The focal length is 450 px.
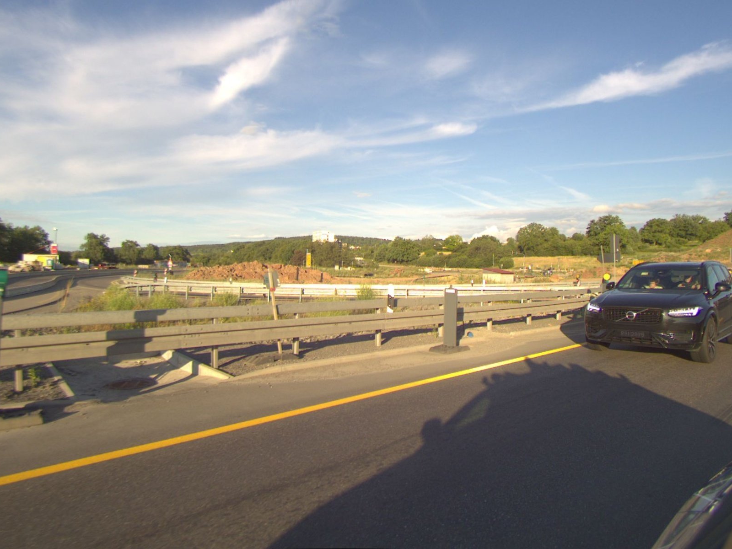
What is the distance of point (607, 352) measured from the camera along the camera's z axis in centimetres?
883

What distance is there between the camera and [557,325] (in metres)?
12.5

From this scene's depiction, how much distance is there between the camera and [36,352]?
512 centimetres

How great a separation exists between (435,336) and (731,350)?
218 inches

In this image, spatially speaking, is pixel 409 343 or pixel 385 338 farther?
pixel 385 338

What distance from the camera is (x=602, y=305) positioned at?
884 cm

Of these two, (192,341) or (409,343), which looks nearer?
(192,341)

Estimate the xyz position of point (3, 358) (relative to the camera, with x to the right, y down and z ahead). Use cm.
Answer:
(-405, 90, 490)

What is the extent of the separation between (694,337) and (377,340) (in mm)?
5415

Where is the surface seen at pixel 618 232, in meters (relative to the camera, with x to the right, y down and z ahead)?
(13.42, -2.19, 24.88)

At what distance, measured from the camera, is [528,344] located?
9.70 metres

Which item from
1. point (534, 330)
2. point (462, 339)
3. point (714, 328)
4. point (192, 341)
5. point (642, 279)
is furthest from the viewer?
point (534, 330)

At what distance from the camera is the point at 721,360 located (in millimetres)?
8077

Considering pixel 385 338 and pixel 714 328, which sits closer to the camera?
pixel 714 328

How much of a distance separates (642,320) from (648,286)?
151 cm

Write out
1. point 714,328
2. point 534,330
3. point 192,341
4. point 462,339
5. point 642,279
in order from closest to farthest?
point 192,341 < point 714,328 < point 462,339 < point 642,279 < point 534,330

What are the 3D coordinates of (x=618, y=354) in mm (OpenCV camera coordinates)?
(4628, 1403, 8598)

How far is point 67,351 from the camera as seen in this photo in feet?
17.5

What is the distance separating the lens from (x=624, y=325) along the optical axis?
857cm

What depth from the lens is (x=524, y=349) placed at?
29.7 feet

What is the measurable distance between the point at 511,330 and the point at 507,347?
2416 millimetres

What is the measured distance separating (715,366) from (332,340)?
21.8 feet

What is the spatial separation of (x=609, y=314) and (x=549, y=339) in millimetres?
2060
